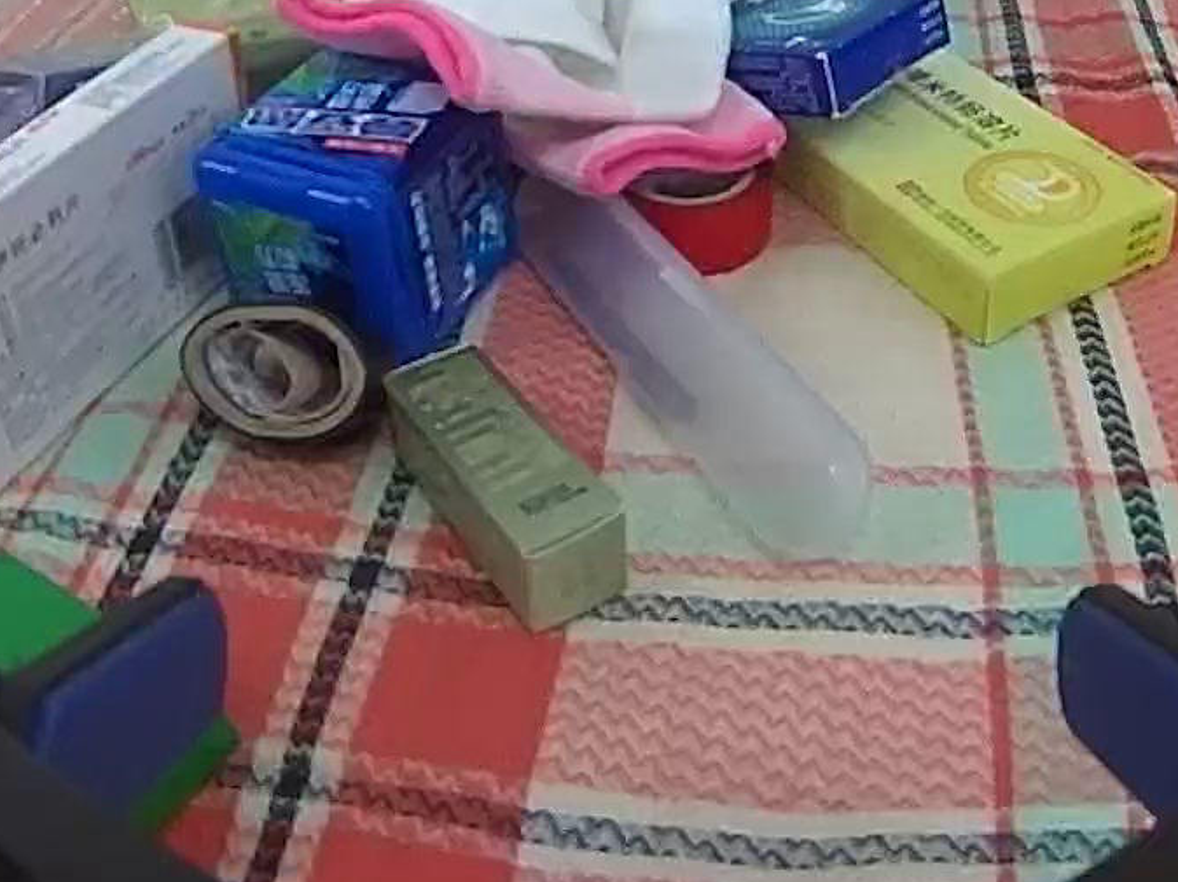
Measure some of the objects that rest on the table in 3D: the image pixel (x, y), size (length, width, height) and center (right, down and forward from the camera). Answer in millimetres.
1. small olive green box: [540, 526], [61, 25, 21], [-18, 11, 255] mm

